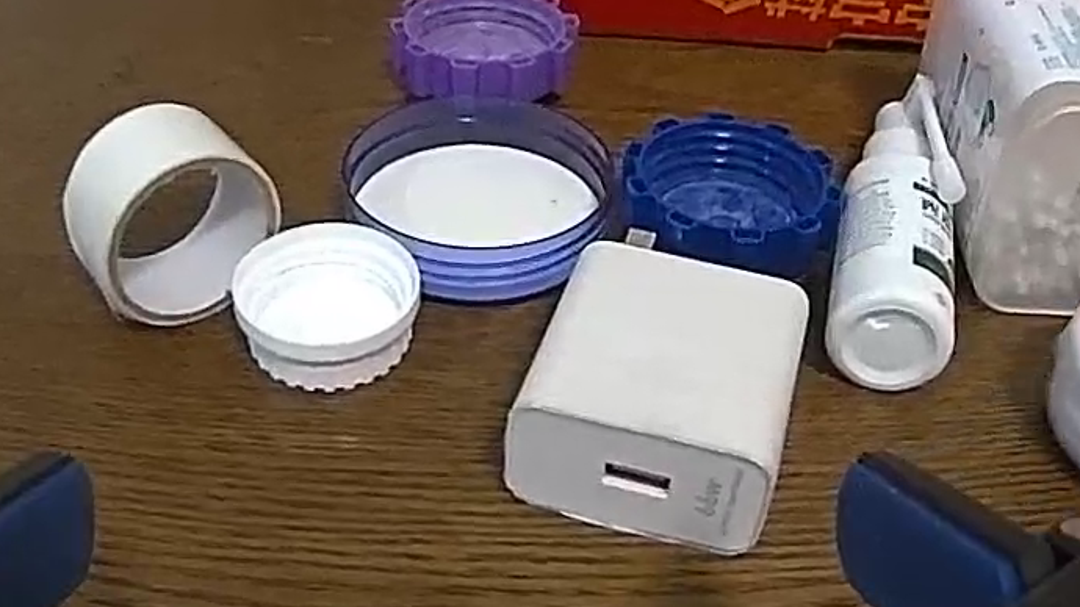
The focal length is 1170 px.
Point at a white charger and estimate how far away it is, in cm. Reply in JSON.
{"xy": [661, 384], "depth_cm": 20.9}
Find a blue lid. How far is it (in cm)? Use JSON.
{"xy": [739, 193], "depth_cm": 28.8}
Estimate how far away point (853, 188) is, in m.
0.272
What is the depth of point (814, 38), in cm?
36.7
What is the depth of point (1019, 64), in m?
0.246
